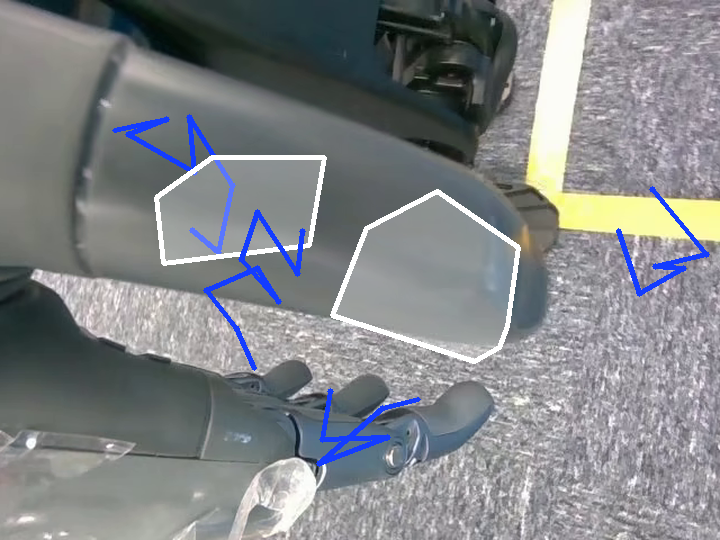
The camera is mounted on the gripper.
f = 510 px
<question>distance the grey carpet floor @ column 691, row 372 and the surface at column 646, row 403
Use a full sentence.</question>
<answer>The grey carpet floor @ column 691, row 372 and the surface at column 646, row 403 sit about 1.5 centimeters from each other.</answer>
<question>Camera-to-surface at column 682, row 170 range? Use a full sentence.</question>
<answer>In this image, the depth of the surface at column 682, row 170 is roughly 15.3 centimeters.</answer>
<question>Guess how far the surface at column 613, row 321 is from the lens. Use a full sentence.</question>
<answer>The distance from the camera to the surface at column 613, row 321 is 15.6 centimeters.</answer>
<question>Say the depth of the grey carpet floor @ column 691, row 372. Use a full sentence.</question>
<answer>From the lens, the grey carpet floor @ column 691, row 372 is about 14.5 centimeters away.</answer>
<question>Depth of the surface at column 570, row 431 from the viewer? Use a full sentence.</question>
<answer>Along the camera's viewing axis, the surface at column 570, row 431 is 15.7 centimeters out.</answer>
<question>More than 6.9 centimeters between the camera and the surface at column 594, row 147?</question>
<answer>Yep.</answer>
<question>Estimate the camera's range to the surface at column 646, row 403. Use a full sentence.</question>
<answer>In camera coordinates, the surface at column 646, row 403 has a depth of 14.9 centimeters.</answer>
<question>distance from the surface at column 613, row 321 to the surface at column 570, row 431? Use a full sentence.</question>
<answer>Going straight from the surface at column 613, row 321 to the surface at column 570, row 431 covers 3.7 centimeters.</answer>
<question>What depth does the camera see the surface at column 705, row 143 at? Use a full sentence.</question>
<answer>In this image, the depth of the surface at column 705, row 143 is roughly 15.1 centimeters.</answer>
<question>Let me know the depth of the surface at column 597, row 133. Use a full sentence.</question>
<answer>Measured from the camera, the surface at column 597, row 133 is 16.6 centimeters away.</answer>
